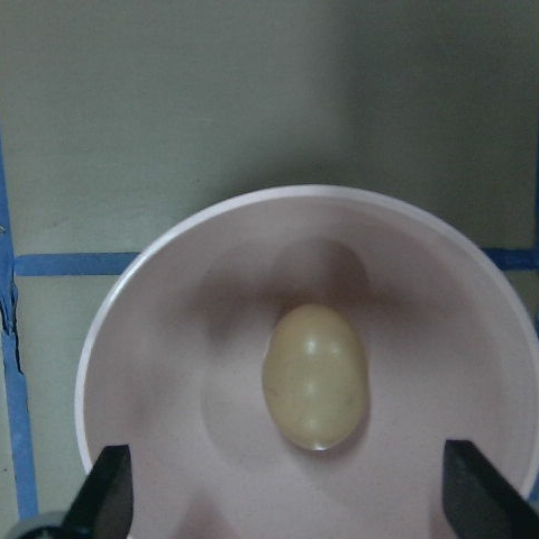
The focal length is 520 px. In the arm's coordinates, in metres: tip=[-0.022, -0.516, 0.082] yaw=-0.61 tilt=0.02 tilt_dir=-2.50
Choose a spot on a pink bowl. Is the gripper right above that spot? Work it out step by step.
Pink bowl: at (168, 381)
Spot straight below the gripper: (277, 408)
Offset right in the picture ≈ -0.044 m
Offset up in the picture ≈ 0.006 m
Picture right, in the arm's axes = (cos(yaw), sin(yaw)) = (cos(-0.61), sin(-0.61)) = (0.820, -0.573)
Picture up, in the arm's axes = (-sin(yaw), cos(yaw)) = (0.573, 0.820)
Move = offset right · picture right + offset up · picture up = -0.044 · (0.820, -0.573) + 0.006 · (0.573, 0.820) = (-0.033, 0.030) m
Goal = tip + move = (-0.022, -0.516) + (-0.033, 0.030) = (-0.055, -0.486) m
Length of the move = √((-0.033)² + 0.030²) = 0.045 m
Lined up (within 0.02 m)? 0.045 ≥ 0.02, so no
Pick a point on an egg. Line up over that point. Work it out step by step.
Egg: at (316, 392)
Spot straight below the gripper: (277, 408)
Offset right in the picture ≈ 0.014 m
Offset up in the picture ≈ 0.008 m
Picture right, in the arm's axes = (cos(yaw), sin(yaw)) = (cos(-0.61), sin(-0.61)) = (0.820, -0.573)
Picture up, in the arm's axes = (-sin(yaw), cos(yaw)) = (0.573, 0.820)
Move = offset right · picture right + offset up · picture up = 0.014 · (0.820, -0.573) + 0.008 · (0.573, 0.820) = (0.016, -0.001) m
Goal = tip + move = (-0.022, -0.516) + (0.016, -0.001) = (-0.006, -0.517) m
Length of the move = √(0.016² + (-0.001)²) = 0.016 m
Lined up before the move (within 0.02 m)? 0.016 < 0.02, so yes
